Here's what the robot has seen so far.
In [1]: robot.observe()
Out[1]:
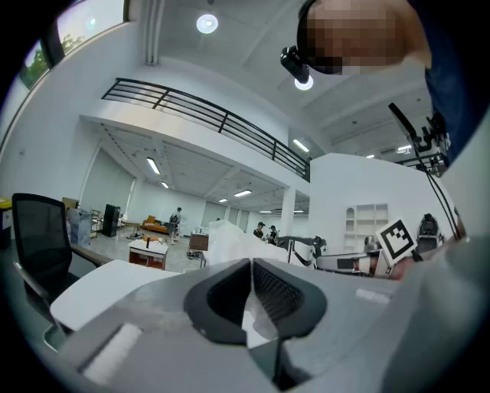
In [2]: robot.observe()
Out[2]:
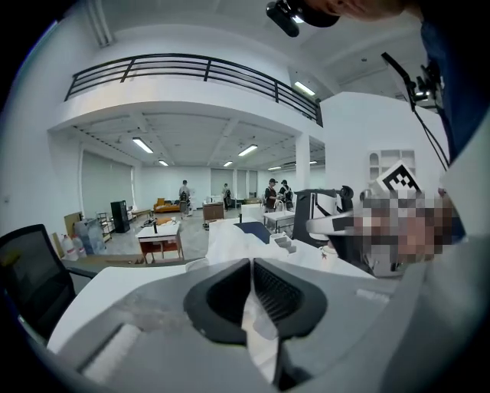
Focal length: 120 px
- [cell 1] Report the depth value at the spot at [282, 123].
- Its depth is about 3.42 m.
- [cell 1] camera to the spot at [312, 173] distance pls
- Its depth is about 3.42 m.
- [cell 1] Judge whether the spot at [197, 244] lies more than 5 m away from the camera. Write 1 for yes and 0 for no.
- 0
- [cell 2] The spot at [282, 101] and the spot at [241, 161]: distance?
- Best guess: 3.26 m.
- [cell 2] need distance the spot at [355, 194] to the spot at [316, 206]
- ~1.24 m
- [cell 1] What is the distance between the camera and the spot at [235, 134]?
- The spot at [235, 134] sits about 2.42 m away.
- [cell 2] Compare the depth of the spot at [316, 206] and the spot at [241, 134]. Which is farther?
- The more distant is the spot at [241, 134].
